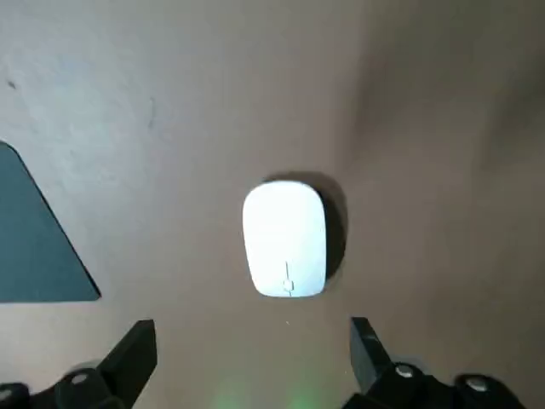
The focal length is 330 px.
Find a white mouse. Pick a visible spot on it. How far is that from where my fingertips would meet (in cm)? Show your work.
Where the fingertips would meet: at (255, 321), depth: about 15.6 cm
White mouse: at (283, 212), depth: about 23.3 cm
Forward = object depth - fingertip depth = 23.3 - 15.6 = 7.7 cm
Right of the fingertips: about 1.5 cm
Down from the fingertips: about -5.0 cm
Total distance = sqrt(forward^2 + right^2 + down^2) = sqrt(7.7^2 + 1.5^2 + (-5.0)^2) = 9.3 cm
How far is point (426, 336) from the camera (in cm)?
32.4
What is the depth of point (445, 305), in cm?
29.7
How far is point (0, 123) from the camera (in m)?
0.219
